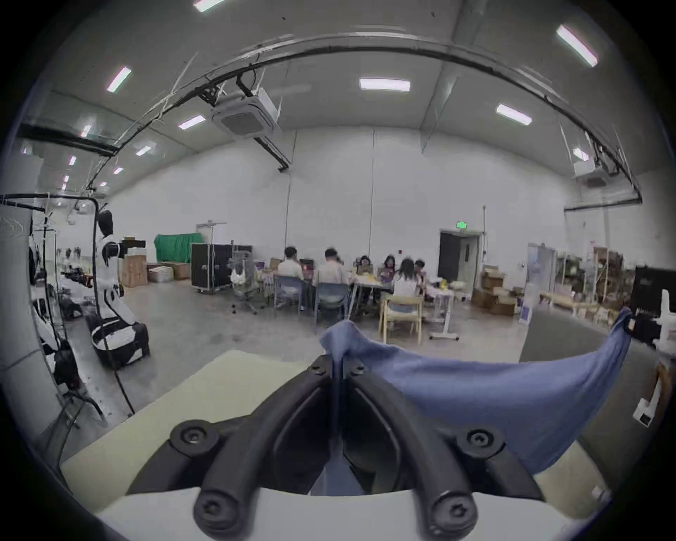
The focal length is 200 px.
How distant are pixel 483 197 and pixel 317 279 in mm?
6057

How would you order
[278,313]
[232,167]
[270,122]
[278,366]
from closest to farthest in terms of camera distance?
[278,366]
[270,122]
[278,313]
[232,167]

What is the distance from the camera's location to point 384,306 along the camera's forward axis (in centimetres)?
279.8

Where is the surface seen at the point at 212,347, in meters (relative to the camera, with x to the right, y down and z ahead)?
(-1.563, 0.947, 2.065)

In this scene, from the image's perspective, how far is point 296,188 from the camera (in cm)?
597.3

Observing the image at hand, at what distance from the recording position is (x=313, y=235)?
6001 mm

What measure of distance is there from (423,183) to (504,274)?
3.738m

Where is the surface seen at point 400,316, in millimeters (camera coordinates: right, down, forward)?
(848, 609, 2620)

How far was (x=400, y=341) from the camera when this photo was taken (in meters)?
2.733

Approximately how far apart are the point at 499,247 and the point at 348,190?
5.302 metres

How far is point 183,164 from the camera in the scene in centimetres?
648.3

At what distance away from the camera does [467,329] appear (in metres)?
3.196

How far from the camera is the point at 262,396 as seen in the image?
824mm

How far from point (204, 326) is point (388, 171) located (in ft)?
19.991

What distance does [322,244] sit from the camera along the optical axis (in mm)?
5980

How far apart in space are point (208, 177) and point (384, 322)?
8267 mm

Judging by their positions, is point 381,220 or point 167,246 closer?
point 381,220

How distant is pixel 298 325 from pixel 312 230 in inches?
138.95

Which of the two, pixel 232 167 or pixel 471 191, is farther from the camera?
pixel 232 167

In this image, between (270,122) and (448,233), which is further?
(448,233)

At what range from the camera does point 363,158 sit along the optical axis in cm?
559.4

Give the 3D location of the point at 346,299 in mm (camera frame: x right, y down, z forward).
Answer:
(120, 413, 2945)

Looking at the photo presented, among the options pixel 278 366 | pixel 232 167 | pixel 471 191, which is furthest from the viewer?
pixel 232 167
